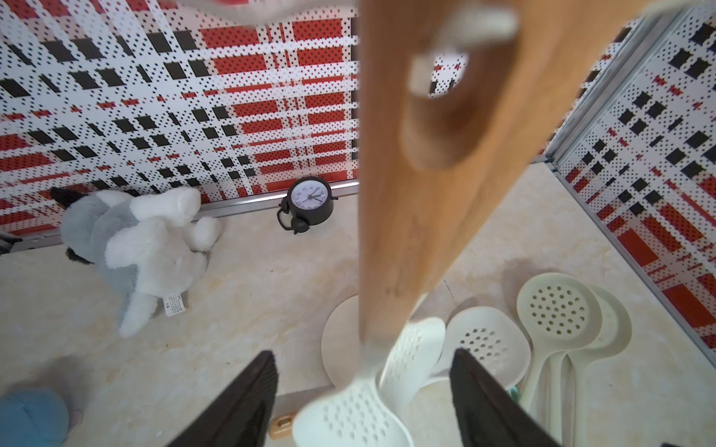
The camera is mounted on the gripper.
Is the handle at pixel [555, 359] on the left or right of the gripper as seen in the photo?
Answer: Right
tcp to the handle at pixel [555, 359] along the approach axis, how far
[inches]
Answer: About 7.0 in
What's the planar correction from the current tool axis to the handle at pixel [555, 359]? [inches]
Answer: 11.1 in right; 9.6 in down
